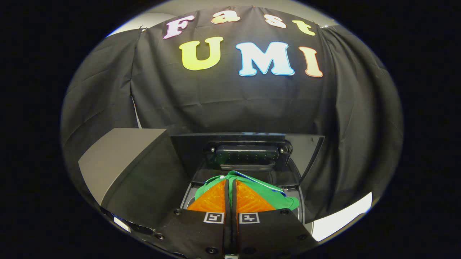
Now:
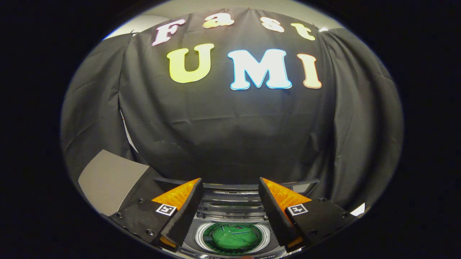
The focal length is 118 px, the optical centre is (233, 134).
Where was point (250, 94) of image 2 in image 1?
[257, 80]
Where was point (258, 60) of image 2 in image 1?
[263, 51]
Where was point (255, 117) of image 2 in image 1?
[262, 100]
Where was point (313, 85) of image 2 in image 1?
[315, 74]
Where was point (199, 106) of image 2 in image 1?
[210, 91]
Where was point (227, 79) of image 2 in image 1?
[236, 67]
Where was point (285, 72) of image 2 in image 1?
[288, 61]
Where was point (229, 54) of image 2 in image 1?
[237, 46]
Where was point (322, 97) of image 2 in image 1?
[324, 85]
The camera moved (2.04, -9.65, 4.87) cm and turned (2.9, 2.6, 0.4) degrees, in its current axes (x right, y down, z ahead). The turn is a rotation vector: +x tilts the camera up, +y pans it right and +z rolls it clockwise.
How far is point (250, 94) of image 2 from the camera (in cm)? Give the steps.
Same point in image 1: (257, 80)
Lens distortion: too large to triangulate
Estimated depth ≈ 65.1 cm
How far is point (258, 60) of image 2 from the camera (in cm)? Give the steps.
Same point in image 1: (263, 51)
Lens distortion: too large to triangulate
Estimated depth ≈ 55.3 cm
